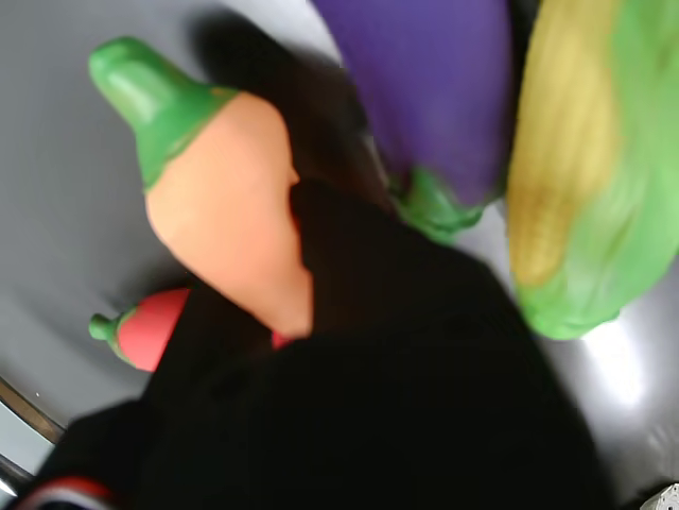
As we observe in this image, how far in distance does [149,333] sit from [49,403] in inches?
11.09

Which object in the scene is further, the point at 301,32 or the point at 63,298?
the point at 63,298

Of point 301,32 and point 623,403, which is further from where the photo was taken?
point 623,403

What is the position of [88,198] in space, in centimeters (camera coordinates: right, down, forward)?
(-10.2, -2.6, 17.2)

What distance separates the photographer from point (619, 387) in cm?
17.9

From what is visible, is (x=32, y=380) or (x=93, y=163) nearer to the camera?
(x=93, y=163)

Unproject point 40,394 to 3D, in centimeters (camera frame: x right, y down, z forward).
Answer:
(-26.7, 12.7, 33.6)

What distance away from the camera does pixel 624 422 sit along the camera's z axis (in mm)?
197

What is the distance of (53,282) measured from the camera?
0.711 ft

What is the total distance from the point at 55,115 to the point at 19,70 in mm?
29

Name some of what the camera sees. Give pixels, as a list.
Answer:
- carrot (228, 213)

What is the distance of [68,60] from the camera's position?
132 millimetres

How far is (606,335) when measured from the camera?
160 millimetres

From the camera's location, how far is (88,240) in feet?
0.62

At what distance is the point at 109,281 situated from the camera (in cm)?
20.3

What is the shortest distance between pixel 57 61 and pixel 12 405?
1.254ft

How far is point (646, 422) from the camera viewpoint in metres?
0.20

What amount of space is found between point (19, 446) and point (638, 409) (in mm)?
519
